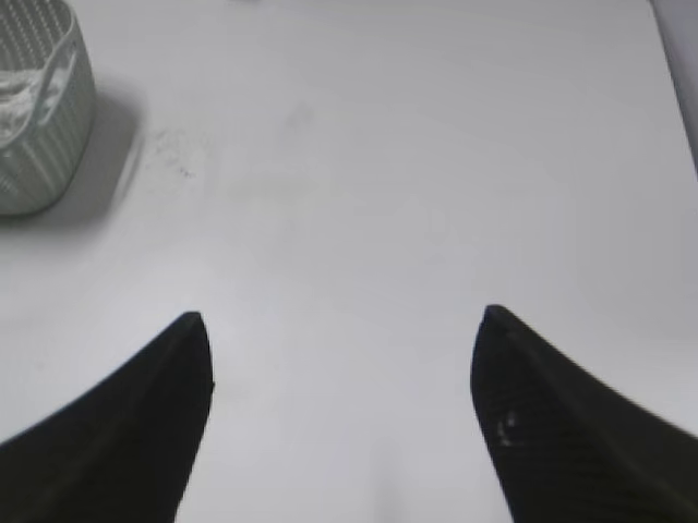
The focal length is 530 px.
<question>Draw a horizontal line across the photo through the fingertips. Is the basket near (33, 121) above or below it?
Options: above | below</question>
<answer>above</answer>
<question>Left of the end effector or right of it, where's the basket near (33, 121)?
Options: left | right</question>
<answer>left</answer>
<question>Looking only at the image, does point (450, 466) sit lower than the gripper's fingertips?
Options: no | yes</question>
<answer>yes</answer>
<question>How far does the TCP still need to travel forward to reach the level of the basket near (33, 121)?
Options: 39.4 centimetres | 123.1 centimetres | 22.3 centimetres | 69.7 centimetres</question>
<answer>22.3 centimetres</answer>
